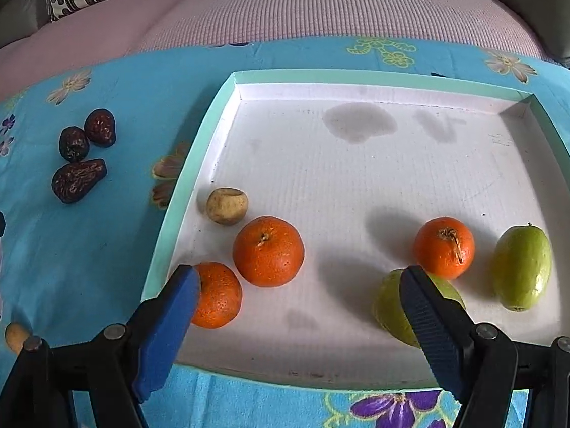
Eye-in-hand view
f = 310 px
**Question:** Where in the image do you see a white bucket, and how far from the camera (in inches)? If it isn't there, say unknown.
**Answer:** unknown

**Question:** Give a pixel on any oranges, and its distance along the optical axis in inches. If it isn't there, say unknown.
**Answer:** (267, 250), 6.0 in

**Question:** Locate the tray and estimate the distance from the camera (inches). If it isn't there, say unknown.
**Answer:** (177, 204), 7.2 in

